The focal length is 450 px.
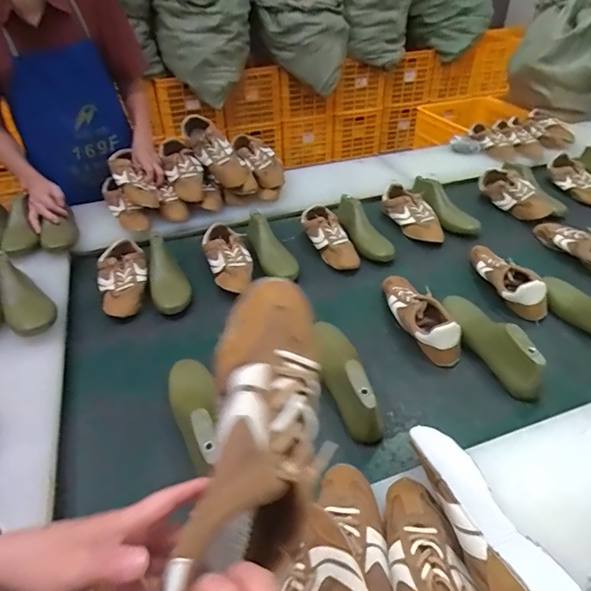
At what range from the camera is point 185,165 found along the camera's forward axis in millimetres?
1239

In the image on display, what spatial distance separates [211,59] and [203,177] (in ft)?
5.077

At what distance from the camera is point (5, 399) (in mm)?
827

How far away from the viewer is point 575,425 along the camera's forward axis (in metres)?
0.678

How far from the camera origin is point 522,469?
632mm

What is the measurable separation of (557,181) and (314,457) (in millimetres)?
1481

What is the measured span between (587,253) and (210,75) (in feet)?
7.327

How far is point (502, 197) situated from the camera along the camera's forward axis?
1.339 m

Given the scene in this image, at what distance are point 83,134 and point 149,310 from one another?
611mm

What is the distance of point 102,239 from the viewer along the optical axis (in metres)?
1.146

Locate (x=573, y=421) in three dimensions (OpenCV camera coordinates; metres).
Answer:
(0.428, 0.194, 0.685)

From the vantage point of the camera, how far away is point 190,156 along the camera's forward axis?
1237 mm

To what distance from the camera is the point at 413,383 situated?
82.1 cm

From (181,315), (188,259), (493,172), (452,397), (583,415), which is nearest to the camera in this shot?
(583,415)

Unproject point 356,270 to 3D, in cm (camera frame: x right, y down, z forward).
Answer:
(15.2, -6.3, 110.8)

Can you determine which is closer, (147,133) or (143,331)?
(143,331)

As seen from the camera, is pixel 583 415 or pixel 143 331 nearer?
pixel 583 415

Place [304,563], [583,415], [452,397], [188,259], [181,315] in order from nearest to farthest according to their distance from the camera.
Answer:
[304,563], [583,415], [452,397], [181,315], [188,259]

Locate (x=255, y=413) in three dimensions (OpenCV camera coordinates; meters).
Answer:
(-0.028, 0.081, 0.303)

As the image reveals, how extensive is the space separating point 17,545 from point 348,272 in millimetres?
907

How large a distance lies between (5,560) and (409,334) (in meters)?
0.765

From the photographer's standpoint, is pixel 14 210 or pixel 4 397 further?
pixel 14 210

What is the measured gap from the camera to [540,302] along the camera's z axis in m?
0.932
